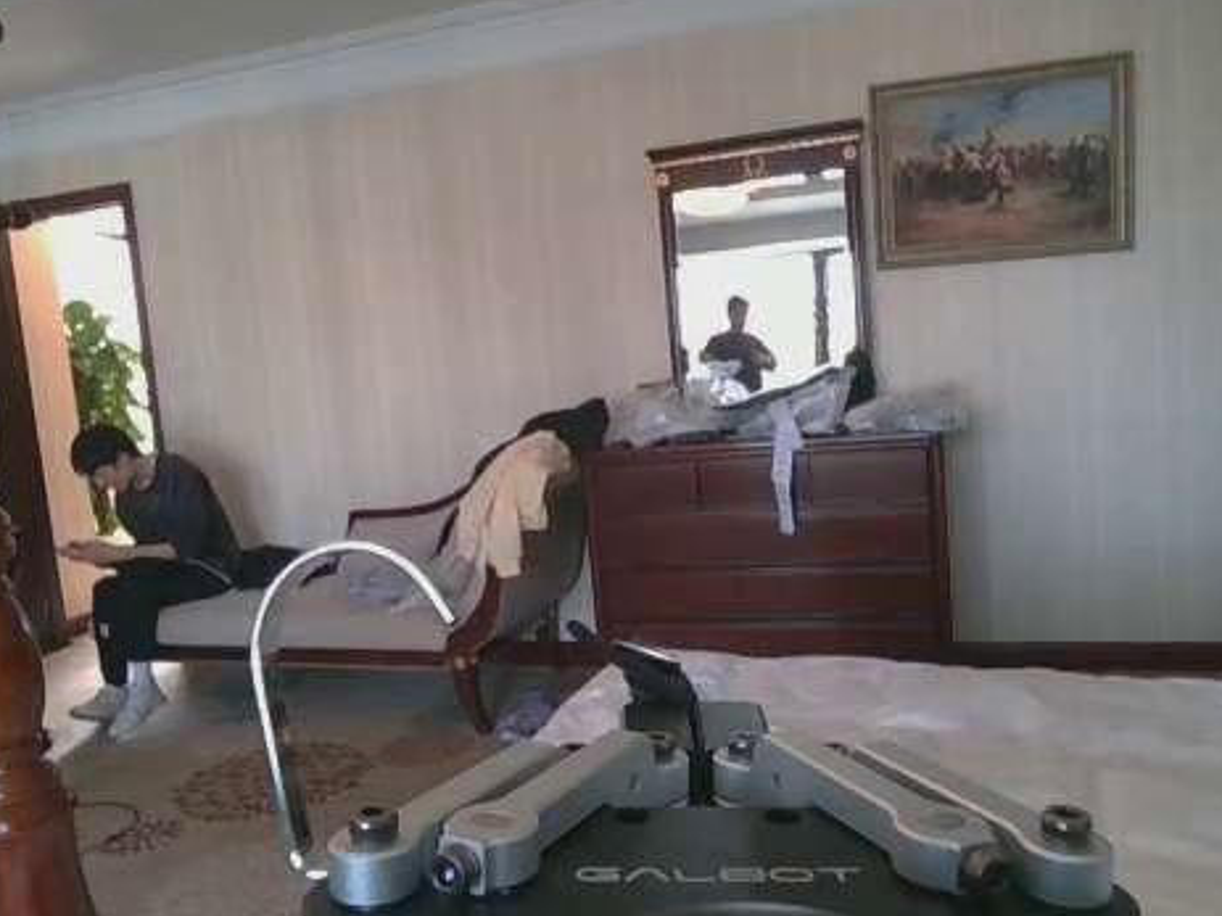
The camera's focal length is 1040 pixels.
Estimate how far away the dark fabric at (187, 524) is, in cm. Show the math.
Physical size ≈ 48.1 cm
Edge pixels: (148, 483), (233, 574)
Size in the image = √((233 − 148)² + (574 − 483)²) = 125 px
Depth = focal length × physical size ÷ size in the image = 1040 × 48.1 ÷ 125 = 400.2 cm
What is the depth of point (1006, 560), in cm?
358.4
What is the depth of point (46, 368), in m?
5.134
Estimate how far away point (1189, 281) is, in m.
3.286
